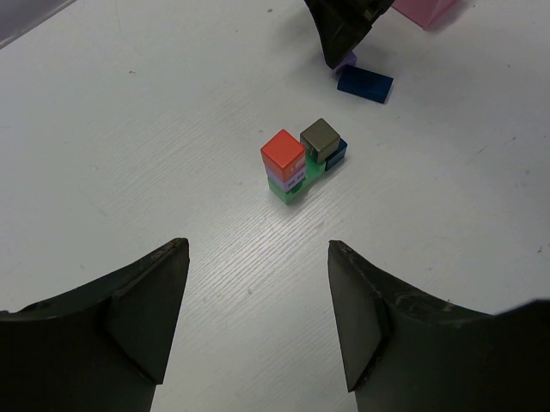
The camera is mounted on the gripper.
If the pink box at (423, 15) were knocked straight sideways toward the closer of the photo's left and right edges, which edge would it head for, left or right?
[a] left
[b] right
b
With y growing downward, would a filter keeping objects whose y is greater than the y of the dark blue block at (363, 83) keep the light purple cube at (298, 176)?
[a] no
[b] yes
b
